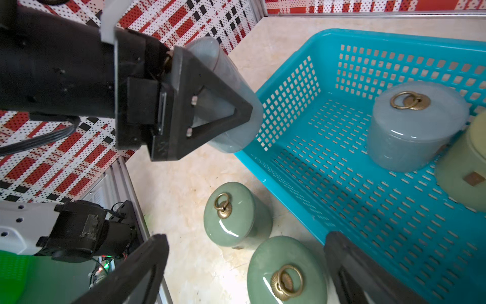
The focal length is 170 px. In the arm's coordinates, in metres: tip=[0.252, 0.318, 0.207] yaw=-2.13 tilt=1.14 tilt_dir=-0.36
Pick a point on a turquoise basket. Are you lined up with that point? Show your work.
Turquoise basket: at (287, 89)
Spot straight below the gripper: (284, 264)
Offset right in the image ≈ 0.038 m
Offset up in the image ≈ 0.262 m
Image right, in the arm's axes = (cos(yaw), sin(yaw)) = (cos(-2.13), sin(-2.13)) = (-0.531, -0.848)
Image up, in the arm's axes = (-sin(yaw), cos(yaw)) = (0.848, -0.531)
Move = offset right × image right + offset up × image up = 0.038 × (-0.531, -0.848) + 0.262 × (0.848, -0.531) = (0.202, -0.171) m
Goal = tip + move = (0.252, 0.318) + (0.202, -0.171) = (0.454, 0.147) m
Distance to move = √(0.202² + (-0.171)²) = 0.265 m
Lined up (within 0.02 m)? 0.265 ≥ 0.02, so no
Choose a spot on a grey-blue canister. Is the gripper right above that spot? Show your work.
Grey-blue canister: at (223, 68)
Spot straight below the gripper: (284, 264)
Offset right in the image ≈ -0.003 m
Offset up in the image ≈ 0.115 m
Image right, in the arm's axes = (cos(yaw), sin(yaw)) = (cos(-2.13), sin(-2.13)) = (-0.531, -0.848)
Image up, in the arm's axes = (-sin(yaw), cos(yaw)) = (0.848, -0.531)
Move = offset right × image right + offset up × image up = -0.003 × (-0.531, -0.848) + 0.115 × (0.848, -0.531) = (0.099, -0.059) m
Goal = tip + move = (0.252, 0.318) + (0.099, -0.059) = (0.351, 0.259) m
Distance to move = √(0.099² + (-0.059)²) = 0.115 m
Lined up (within 0.02 m)? 0.115 ≥ 0.02, so no
